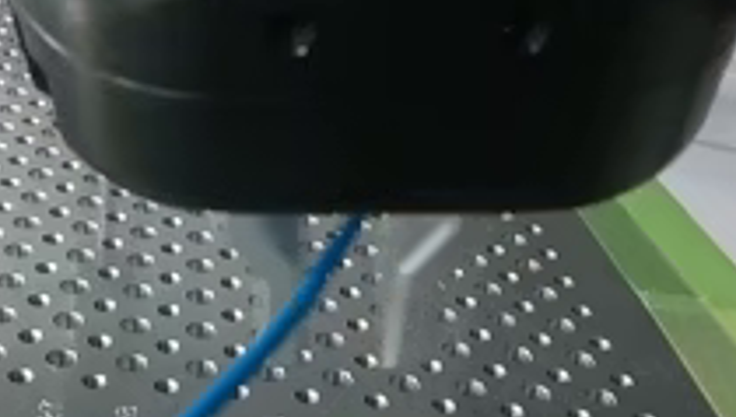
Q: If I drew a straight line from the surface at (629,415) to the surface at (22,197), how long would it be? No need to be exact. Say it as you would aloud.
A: nine inches
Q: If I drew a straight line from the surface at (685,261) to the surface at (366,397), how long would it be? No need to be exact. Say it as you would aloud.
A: seven inches
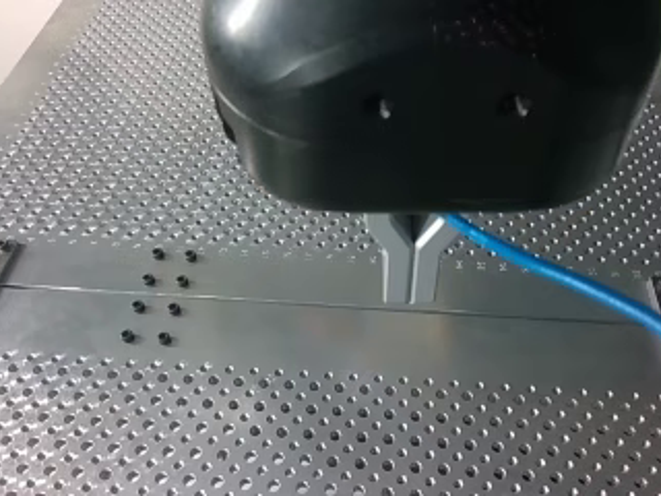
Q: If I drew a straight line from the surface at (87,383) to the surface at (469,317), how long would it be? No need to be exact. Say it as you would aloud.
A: twelve inches
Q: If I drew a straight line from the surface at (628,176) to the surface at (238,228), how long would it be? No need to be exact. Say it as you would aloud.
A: sixteen inches
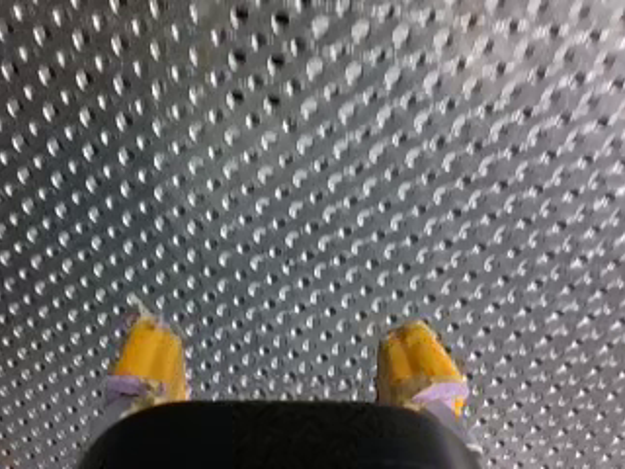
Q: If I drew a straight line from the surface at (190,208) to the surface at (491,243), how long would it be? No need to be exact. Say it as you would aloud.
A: seven inches
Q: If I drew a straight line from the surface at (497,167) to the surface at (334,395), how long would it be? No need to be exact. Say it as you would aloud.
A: eight inches
